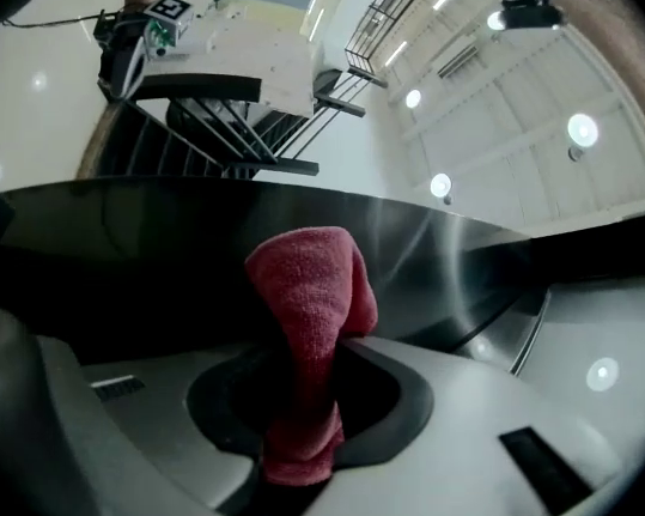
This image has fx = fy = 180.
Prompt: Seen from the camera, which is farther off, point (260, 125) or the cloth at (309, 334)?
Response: That's point (260, 125).

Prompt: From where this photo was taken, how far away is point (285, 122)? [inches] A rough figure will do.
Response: I'd estimate 95 in.

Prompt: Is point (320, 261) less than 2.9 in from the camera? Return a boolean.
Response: false

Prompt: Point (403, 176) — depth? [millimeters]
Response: About 4637 mm from the camera.

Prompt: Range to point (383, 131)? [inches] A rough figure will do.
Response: Point (383, 131) sits about 173 in away.

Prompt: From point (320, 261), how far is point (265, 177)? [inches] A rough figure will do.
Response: Around 139 in, point to point.

